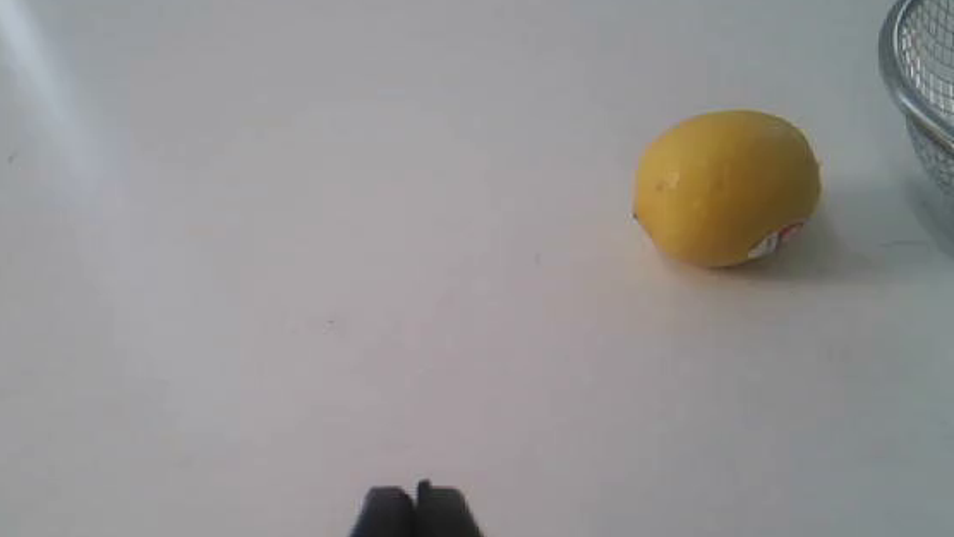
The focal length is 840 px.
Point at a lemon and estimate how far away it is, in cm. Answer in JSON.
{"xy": [726, 186], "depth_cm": 28.2}
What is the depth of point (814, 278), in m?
0.31
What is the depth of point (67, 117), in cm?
47.7
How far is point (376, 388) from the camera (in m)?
0.30
